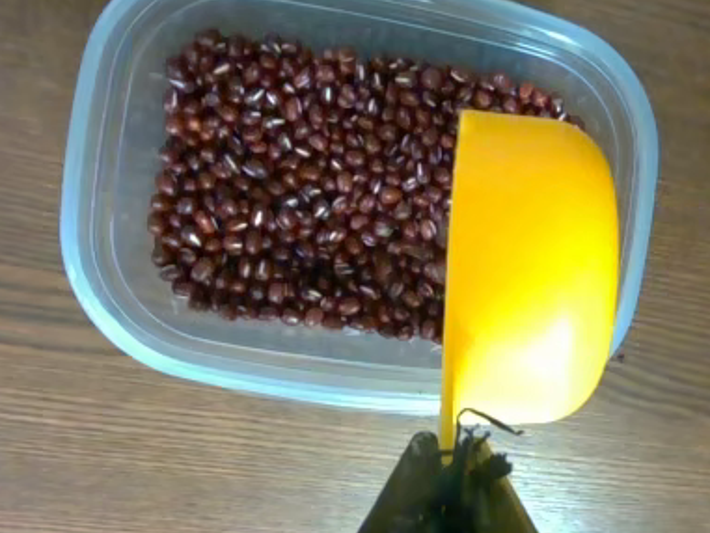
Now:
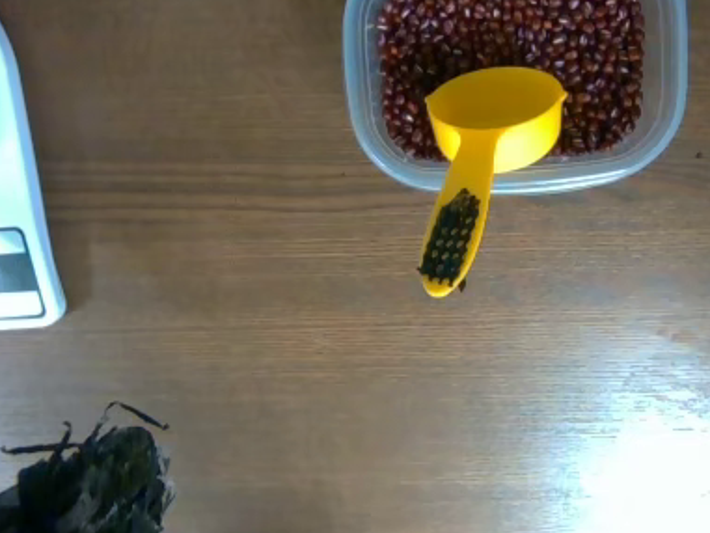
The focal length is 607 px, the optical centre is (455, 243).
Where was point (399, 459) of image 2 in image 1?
out of view
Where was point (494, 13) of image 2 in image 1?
[369, 106]
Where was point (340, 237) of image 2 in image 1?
[57, 392]
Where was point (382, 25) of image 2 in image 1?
[178, 79]
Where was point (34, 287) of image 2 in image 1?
out of view
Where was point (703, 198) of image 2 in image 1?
[617, 416]
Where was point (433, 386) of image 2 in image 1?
out of view
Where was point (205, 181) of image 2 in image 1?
out of view
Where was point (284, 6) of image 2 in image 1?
[44, 12]
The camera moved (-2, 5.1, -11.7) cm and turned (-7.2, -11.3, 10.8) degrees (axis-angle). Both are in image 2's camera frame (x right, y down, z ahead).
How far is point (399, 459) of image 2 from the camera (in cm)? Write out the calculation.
Match in image 1: out of view, so can't triangulate
Depth: about 39.2 cm
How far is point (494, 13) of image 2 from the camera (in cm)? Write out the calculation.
Match in image 1: (369, 106)
Lens distortion: small
With the camera's turn undone = (369, 106) rotated by (7.2, 11.3, -10.8) degrees = (456, 34)
Parallax in x = 456 - 494 = -38 px
Pixels from centre = 456 - 455 = 1 px
Depth = (focal length * move right - pixels from centre * move ahead) / parallax = (607 * (-2) - 1 * (-11.7)) / (-38) = (-1214 - (-11.7)) / (-38) = -1202.3 / (-38) = 31.6 cm
